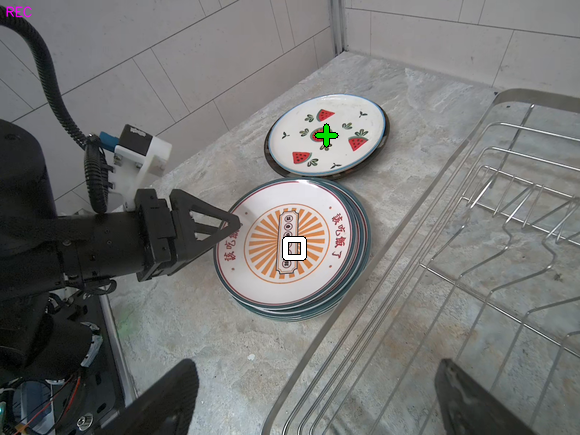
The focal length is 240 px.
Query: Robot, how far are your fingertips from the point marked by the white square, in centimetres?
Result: 23 centimetres.
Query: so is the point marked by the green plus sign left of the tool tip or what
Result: No.
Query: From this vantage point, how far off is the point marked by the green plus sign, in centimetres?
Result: 44 centimetres.
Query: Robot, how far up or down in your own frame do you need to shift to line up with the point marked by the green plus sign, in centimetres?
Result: 4 centimetres up.
